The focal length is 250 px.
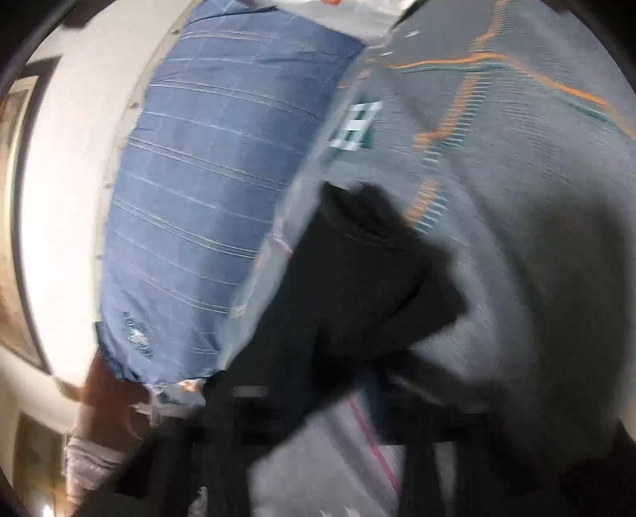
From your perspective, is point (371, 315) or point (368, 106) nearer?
point (371, 315)

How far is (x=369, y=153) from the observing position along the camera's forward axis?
0.170 meters

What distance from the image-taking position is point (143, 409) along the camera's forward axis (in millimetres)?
666

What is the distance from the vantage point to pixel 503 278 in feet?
0.264

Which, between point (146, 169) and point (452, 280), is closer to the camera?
point (452, 280)

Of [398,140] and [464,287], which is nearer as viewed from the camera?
[464,287]

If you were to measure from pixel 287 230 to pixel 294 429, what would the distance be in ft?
0.659

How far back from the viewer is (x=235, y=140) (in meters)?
0.404

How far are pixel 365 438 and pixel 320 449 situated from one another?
0.047m

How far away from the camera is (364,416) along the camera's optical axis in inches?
5.02

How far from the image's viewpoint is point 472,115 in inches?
3.68

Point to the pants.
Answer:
(350, 286)

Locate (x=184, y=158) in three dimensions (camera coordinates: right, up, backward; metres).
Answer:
(-0.286, 0.260, -0.416)

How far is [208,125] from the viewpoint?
38.8 centimetres

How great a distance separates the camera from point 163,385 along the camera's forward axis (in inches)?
26.86

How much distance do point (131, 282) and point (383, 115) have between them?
2.297ft

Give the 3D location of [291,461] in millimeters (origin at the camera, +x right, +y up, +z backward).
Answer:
(-24, -159, -172)

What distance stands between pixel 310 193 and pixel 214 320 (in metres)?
0.469
